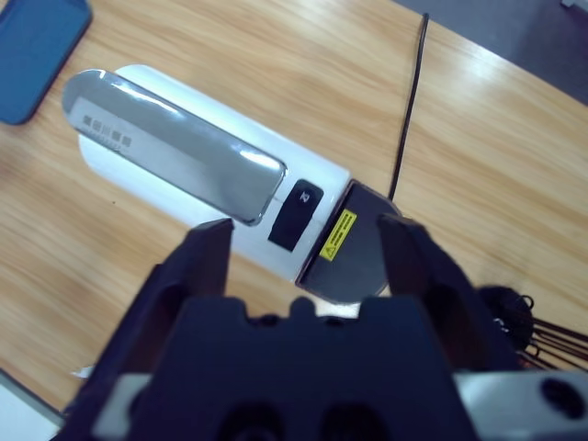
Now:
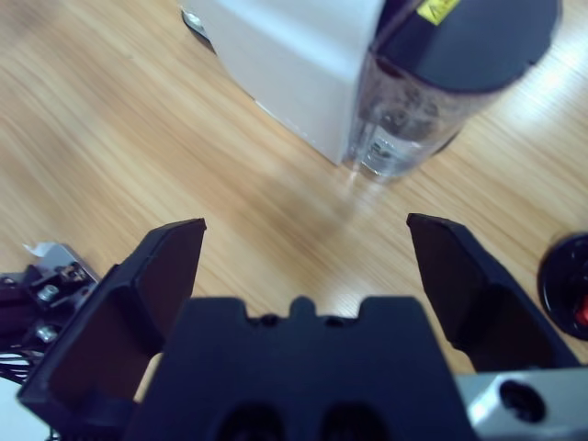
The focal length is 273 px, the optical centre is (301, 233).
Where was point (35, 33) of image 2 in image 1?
[18, 188]
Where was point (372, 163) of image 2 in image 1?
hidden
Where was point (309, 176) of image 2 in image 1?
[278, 278]
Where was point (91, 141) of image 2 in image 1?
[101, 279]
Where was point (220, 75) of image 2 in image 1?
hidden
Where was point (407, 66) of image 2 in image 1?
[319, 291]
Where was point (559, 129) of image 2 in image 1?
[456, 207]
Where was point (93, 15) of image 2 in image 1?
[68, 167]
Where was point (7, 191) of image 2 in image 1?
[41, 329]
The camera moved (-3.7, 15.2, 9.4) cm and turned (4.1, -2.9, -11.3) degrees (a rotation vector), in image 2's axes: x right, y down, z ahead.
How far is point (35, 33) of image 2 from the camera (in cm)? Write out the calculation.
Match in image 1: (18, 188)
Lens distortion: too large to triangulate
Depth by eye ~ 35.4 cm
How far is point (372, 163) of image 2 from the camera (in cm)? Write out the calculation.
Match in image 1: hidden, so can't triangulate
Depth by eye ~ 25.8 cm
